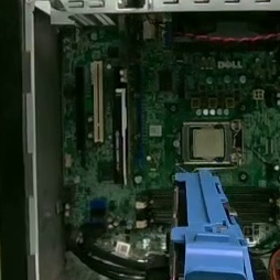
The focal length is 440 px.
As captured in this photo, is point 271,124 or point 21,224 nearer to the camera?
point 21,224

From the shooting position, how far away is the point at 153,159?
47.4cm

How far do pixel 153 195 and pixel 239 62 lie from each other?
170mm

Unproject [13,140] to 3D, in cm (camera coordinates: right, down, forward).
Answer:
(-9.1, 0.0, 32.7)

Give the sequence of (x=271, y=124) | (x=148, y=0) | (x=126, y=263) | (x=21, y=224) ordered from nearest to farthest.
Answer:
1. (x=148, y=0)
2. (x=21, y=224)
3. (x=126, y=263)
4. (x=271, y=124)

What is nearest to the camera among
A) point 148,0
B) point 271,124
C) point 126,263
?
point 148,0

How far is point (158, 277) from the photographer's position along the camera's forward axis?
0.14m

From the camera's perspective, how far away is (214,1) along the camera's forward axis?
0.987 feet

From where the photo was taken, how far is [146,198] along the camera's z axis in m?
0.47

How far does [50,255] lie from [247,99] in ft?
0.82

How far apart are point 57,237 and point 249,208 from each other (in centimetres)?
20.5

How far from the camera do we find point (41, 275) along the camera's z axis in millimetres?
355

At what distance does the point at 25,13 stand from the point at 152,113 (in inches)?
7.44

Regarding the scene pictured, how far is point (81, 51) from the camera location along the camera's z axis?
0.47 meters

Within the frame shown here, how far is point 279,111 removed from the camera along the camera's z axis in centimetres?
45.6

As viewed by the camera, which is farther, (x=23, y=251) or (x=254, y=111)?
(x=254, y=111)

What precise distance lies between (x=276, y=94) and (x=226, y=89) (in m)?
0.05

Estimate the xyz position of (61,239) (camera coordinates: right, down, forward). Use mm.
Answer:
(-82, 105, 482)

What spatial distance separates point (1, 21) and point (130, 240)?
0.27 m

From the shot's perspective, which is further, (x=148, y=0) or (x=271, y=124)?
(x=271, y=124)

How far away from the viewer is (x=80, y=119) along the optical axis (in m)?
0.47

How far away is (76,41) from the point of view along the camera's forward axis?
470 millimetres

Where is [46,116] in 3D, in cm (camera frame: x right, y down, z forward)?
(-8.0, -2.1, 38.7)
